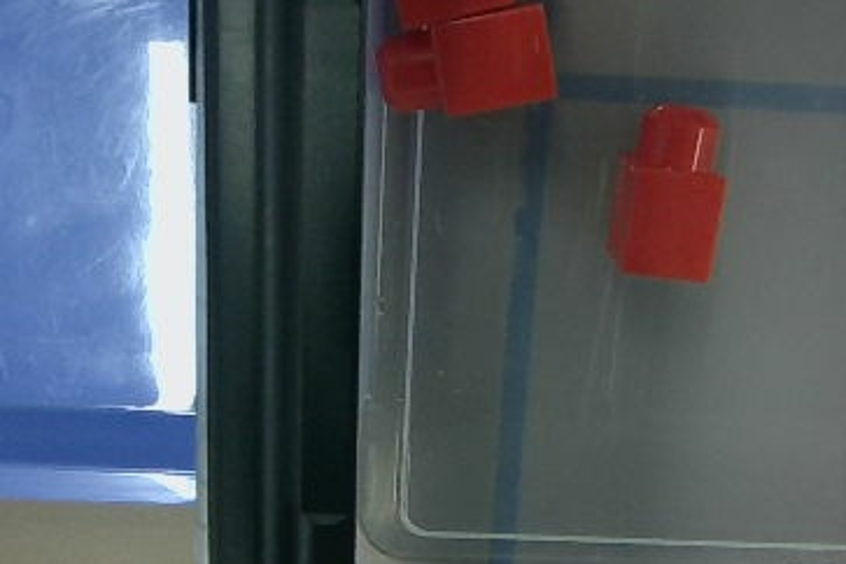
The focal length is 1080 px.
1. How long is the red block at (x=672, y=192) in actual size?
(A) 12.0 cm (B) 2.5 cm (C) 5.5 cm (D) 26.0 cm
(C)
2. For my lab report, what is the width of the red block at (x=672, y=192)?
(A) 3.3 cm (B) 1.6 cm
(A)
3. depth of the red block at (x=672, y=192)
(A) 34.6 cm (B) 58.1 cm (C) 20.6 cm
(A)
